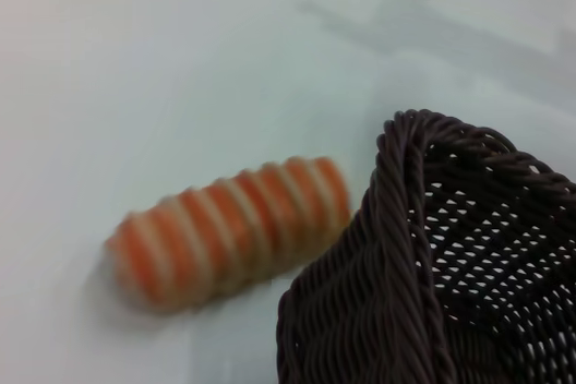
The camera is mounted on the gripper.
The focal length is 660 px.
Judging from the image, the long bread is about 15.4 cm long.
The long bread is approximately 7.0 cm in width.
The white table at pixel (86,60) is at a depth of 50.7 cm.
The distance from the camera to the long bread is 38.9 cm.
